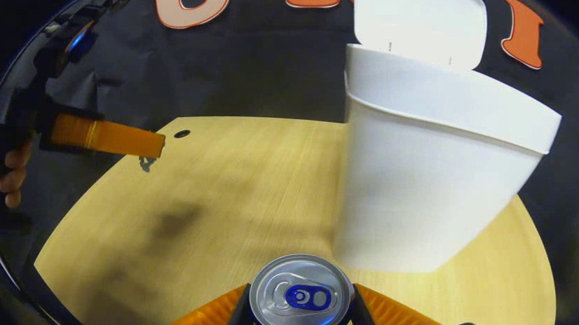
Tell me the distance between the camera and the spot at pixel x=325, y=29.
(1) 0.161 m
(2) 0.681 m
(3) 0.421 m
(4) 0.260 m
-> (3) 0.421 m
When you look at this photo, can you tell me which of the two, the spot at pixel x=188, y=211 or the spot at pixel x=200, y=39, is positioned farther away from the camera that took it?
(1) the spot at pixel x=200, y=39
(2) the spot at pixel x=188, y=211
-> (1) the spot at pixel x=200, y=39
Estimate how far from the lens the spot at pixel x=325, y=224 is.
(1) 0.286 m
(2) 0.505 m
-> (1) 0.286 m
Give the depth of the spot at pixel x=281, y=236 relative to the camera.
(1) 0.560 m
(2) 0.271 m
-> (2) 0.271 m
Depth reading at the spot at pixel x=194, y=102?
(1) 0.644 m
(2) 1.084 m
(3) 3.074 m
(4) 1.825 m
-> (1) 0.644 m
